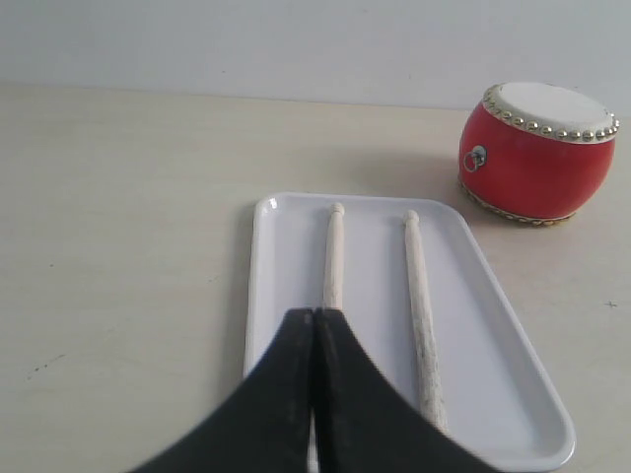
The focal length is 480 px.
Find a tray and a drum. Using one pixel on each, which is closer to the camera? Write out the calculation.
Tray: at (375, 295), depth ≈ 37.7 cm
Drum: at (537, 158), depth ≈ 42.9 cm
Compare the depths: 37.7 < 42.9
Closer: tray
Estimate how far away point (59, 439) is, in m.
0.265
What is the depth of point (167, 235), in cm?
41.1
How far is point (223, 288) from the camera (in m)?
0.368
